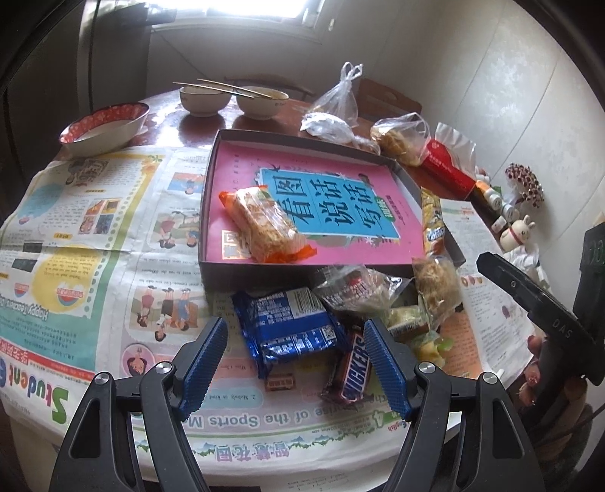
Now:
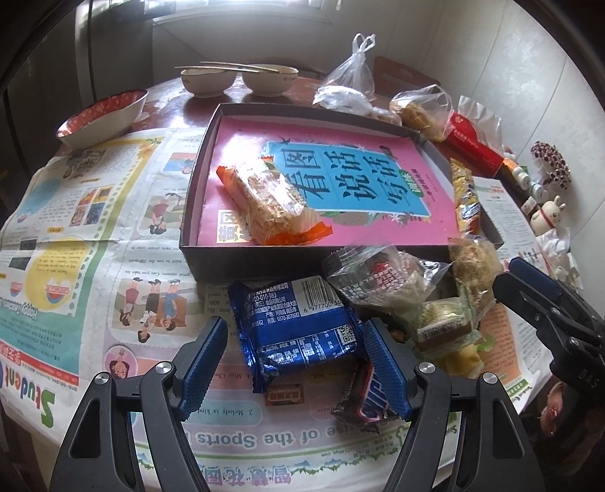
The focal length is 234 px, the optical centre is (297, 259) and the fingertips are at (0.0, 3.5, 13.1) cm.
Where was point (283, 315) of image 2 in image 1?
[280, 317]
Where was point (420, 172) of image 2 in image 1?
[393, 198]
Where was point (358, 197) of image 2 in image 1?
[338, 222]
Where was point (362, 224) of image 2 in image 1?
[340, 246]
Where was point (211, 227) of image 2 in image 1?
[217, 245]
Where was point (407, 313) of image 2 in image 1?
[376, 317]
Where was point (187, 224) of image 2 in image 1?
[201, 243]
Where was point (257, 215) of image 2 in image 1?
[258, 238]
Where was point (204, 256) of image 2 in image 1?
[214, 270]
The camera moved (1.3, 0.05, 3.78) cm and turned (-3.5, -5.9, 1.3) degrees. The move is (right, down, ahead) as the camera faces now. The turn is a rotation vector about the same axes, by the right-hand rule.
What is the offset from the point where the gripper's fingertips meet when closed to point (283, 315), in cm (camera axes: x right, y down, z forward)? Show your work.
Same point in image 1: (280, 317)
Lens distortion: small
Without the rotation = (280, 317) rotated by (3.5, 5.9, -1.3) degrees = (305, 302)
Parallax in x = 305 − 283 = 22 px
Pixels from centre = 305 − 297 = 8 px
Depth = (focal length × move right − pixels from centre × move ahead) ÷ parallax = (234 × 1.3 − 8 × 3.78) ÷ 22 = (304.2 − 30.24) ÷ 22 = 273.96 ÷ 22 = 12.5 cm
Right of the camera = (x − centre x) × depth ÷ focal length = (283 − 297) × 12.5 ÷ 234 = -0.7 cm
Down from the camera = (y − centre y) × depth ÷ focal length = (315 − 259) × 12.5 ÷ 234 = 3.0 cm
Offset = (right, down, depth) − fingertips = (-0.7, 3.0, 12.5) − (0.0, 3.5, 13.1) = (-0.7, -0.5, -0.6) cm
Would closing now pinch that exact spot? yes
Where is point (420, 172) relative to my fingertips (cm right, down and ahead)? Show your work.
Same point in image 1: (393, 198)
Lens distortion: too large to triangulate
Estimated depth ≈ 26.8 cm
Right of the camera ≈ 16.5 cm
Down from the camera ≈ -11.7 cm
Offset = (right, down, depth) − fingertips = (16.5, -11.7, 26.8) − (0.0, 3.5, 13.1) = (16.5, -15.2, 13.7) cm
Would closing now pinch that exact spot? no
